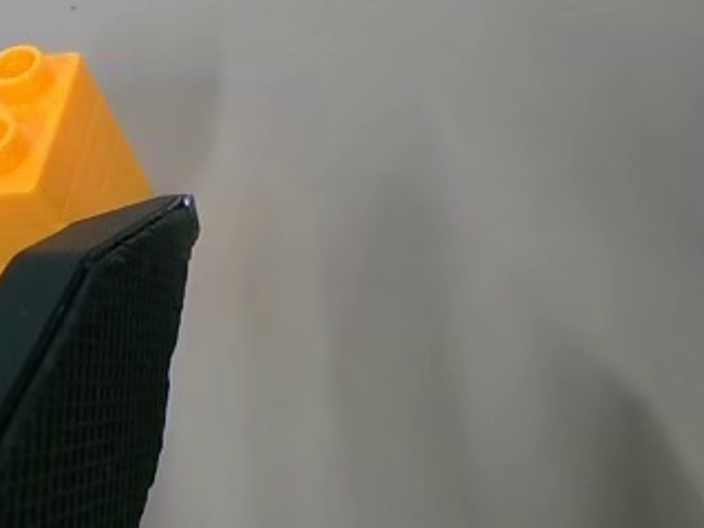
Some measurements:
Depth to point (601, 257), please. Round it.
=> 6 in.
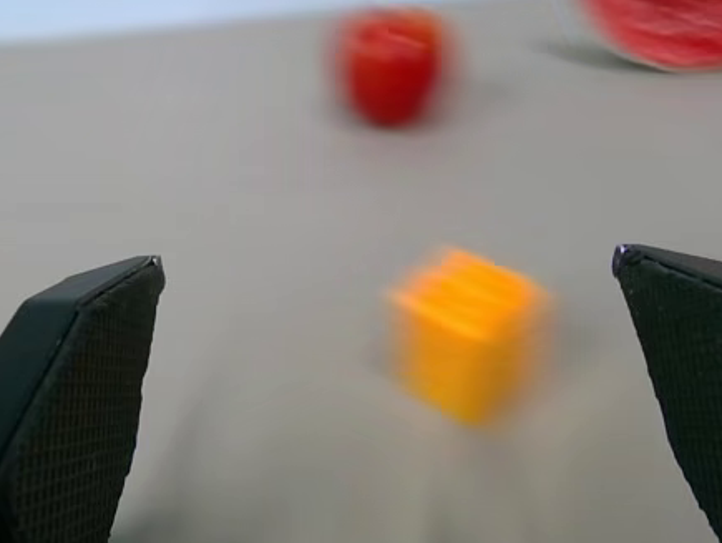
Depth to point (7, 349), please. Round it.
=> 3 in.
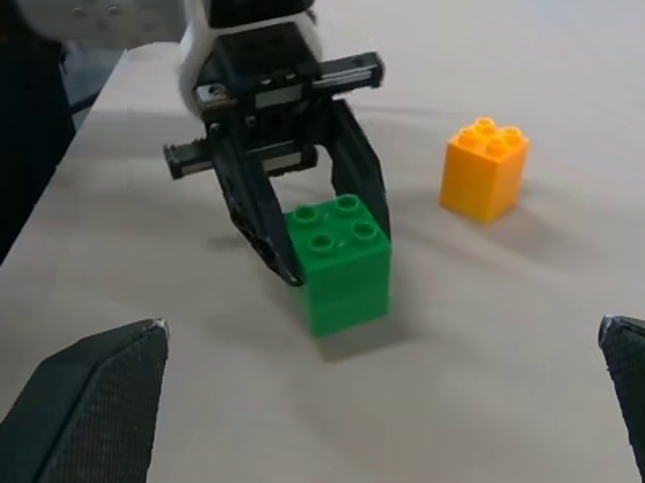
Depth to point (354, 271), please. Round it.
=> 9 in.
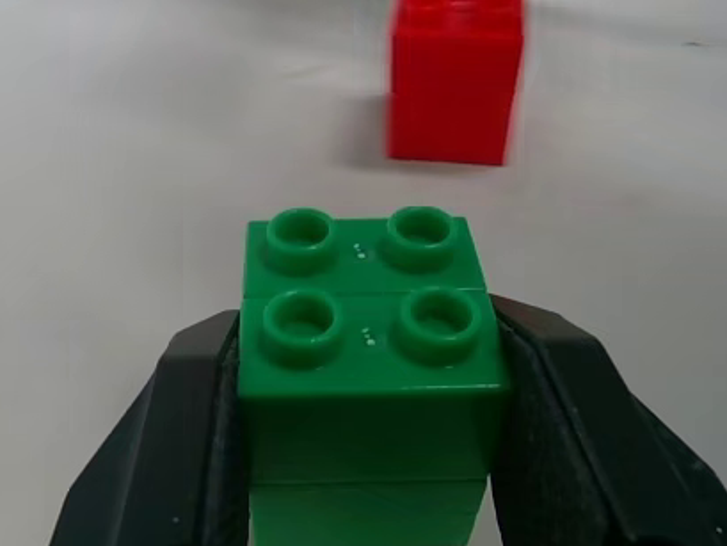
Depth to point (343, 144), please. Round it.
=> 7 in.
